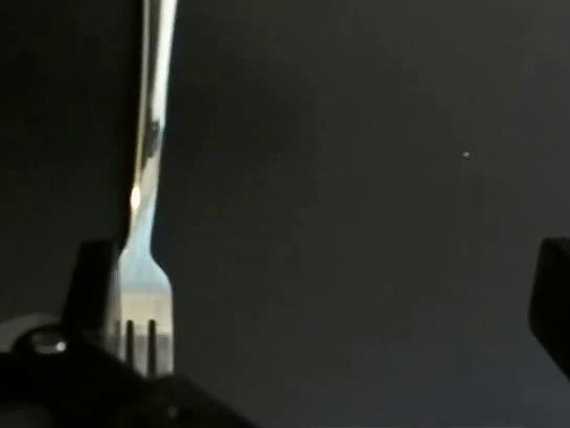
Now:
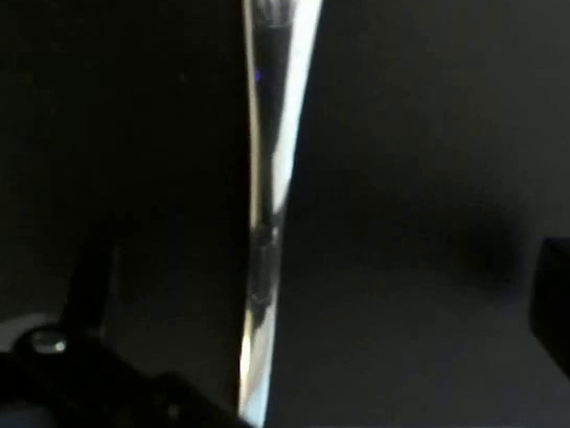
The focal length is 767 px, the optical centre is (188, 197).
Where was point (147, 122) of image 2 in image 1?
out of view
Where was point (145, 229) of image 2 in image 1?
[61, 69]
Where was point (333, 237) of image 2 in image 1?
[213, 82]
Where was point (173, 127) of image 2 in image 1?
out of view
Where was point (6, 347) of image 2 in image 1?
on the gripper
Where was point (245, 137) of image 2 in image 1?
out of view
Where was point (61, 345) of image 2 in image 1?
on the gripper
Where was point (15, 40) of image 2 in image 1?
out of view
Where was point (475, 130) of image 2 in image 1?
out of view
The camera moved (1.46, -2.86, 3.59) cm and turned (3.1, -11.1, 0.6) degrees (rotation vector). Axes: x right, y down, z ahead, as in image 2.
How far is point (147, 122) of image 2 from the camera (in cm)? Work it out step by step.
Same point in image 1: out of view, so can't triangulate
Depth by eye ≈ 15.7 cm
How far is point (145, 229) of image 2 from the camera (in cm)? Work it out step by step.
Same point in image 1: (61, 69)
Lens distortion: small
Without the rotation = (61, 69) rotated by (-3.1, 11.1, -0.6) degrees = (210, 113)
Parallax in y = 113 - 229 = -116 px
Pixels from centre = 113 - 197 = -84 px
Depth = (focal length × move down - pixels from centre × move ahead) / parallax = (767 × (-2.86) - (-84) × 3.59) / (-116) = (-2193.62 - (-301.56)) / (-116) = -1892.06 / (-116) = 16.3 cm
